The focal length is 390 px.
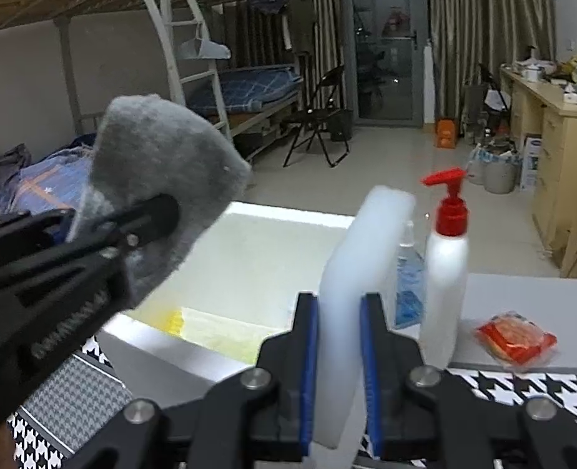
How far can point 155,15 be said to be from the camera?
1545mm

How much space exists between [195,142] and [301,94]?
3.752m

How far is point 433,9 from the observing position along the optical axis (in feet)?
9.533

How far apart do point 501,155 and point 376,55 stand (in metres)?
1.963

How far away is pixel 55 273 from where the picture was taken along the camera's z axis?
107 millimetres

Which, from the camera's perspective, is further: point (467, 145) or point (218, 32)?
point (218, 32)

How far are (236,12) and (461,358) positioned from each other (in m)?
4.099

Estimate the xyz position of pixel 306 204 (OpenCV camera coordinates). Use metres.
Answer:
(0.111, -0.188, 2.406)

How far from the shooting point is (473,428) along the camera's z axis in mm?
60

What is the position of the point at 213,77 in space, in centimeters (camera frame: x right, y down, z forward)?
(-43.8, -86.6, 200.1)

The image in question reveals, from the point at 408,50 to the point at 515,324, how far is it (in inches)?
144.26

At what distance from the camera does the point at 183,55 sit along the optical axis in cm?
191.4

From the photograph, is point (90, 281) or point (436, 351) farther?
point (436, 351)

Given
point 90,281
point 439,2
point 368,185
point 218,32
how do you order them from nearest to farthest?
point 90,281 < point 368,185 < point 439,2 < point 218,32

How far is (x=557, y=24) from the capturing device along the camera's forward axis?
7.773ft

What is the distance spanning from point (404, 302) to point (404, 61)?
3632mm

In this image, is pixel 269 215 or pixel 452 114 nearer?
pixel 269 215

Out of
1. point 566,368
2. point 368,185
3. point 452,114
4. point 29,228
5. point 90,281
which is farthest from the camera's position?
point 452,114

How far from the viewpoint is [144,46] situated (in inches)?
108.40

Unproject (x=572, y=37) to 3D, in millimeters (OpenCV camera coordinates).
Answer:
(2207, -1546, 2105)

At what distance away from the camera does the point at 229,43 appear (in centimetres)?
372.4

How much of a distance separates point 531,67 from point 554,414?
2.725m

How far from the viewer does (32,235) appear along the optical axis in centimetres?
15.3
